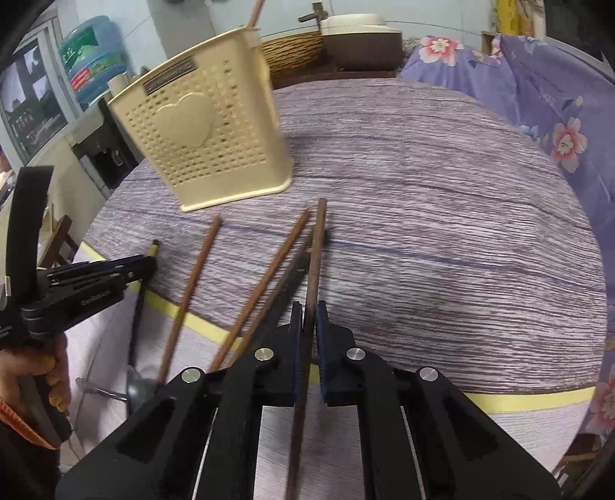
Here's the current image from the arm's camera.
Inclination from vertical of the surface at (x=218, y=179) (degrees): 0
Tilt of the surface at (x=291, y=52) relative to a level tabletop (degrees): 80
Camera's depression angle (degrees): 52
